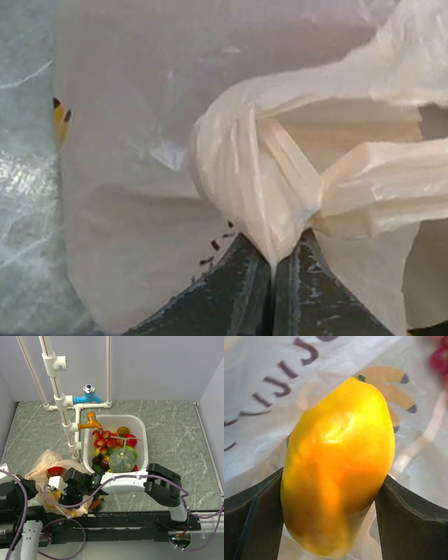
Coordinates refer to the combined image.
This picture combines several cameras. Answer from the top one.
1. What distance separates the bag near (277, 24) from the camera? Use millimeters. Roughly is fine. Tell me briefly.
Close to 174 mm.
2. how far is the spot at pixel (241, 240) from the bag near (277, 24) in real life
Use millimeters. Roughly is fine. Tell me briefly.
About 73 mm.
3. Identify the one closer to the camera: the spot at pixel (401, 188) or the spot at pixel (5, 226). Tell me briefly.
The spot at pixel (401, 188) is nearer.
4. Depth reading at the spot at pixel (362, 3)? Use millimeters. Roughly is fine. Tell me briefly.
161 mm or so.
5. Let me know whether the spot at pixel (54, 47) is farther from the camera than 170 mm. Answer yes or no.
Yes
